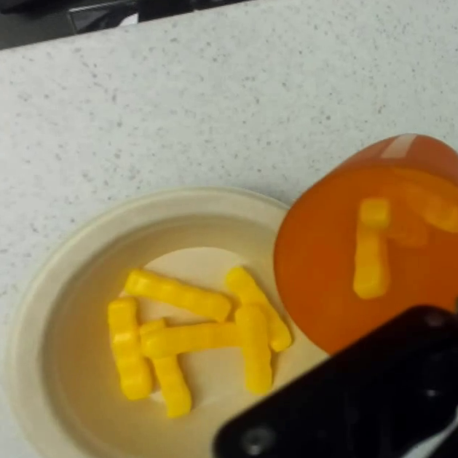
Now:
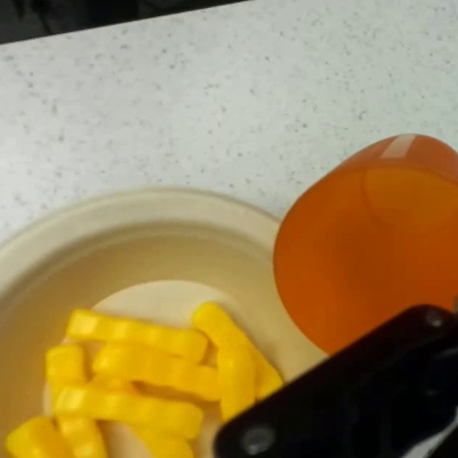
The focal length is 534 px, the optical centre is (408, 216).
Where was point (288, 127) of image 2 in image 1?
[314, 118]
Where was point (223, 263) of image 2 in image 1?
[248, 243]
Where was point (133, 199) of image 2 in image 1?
[178, 200]
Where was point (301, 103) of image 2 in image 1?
[327, 97]
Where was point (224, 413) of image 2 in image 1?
[241, 357]
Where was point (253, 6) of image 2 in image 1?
[292, 0]
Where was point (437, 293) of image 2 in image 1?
hidden
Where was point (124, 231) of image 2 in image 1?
[170, 224]
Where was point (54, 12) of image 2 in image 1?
out of view
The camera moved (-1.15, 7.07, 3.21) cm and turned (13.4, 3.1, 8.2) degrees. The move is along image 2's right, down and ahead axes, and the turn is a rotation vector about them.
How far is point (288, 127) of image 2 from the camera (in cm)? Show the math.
In image 1: (314, 118)
Lens distortion: small
Without the rotation = (314, 118) rotated by (-13.4, -3.1, -8.2) degrees = (281, 260)
Parallax in y = 260 − 127 = 133 px
Pixels from centre = 260 − 216 = 44 px
Depth = (focal length × move down − pixels from centre × move ahead) / parallax = (534 × 7.07 − 44 × 3.21) / 133 = (3775.38 − 141.24) / 133 = 3634.14 / 133 = 27.3 cm
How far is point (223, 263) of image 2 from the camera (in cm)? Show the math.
In image 1: (248, 243)
Lens distortion: small
Without the rotation = (248, 243) rotated by (-13.4, -3.1, -8.2) degrees = (223, 400)
Parallax in y = 400 − 263 = 137 px
Pixels from centre = 400 − 216 = 184 px
Depth = (focal length × move down − pixels from centre × move ahead) / parallax = (534 × 7.07 − 184 × 3.21) / 137 = (3775.38 − 590.64) / 137 = 3184.74 / 137 = 23.2 cm
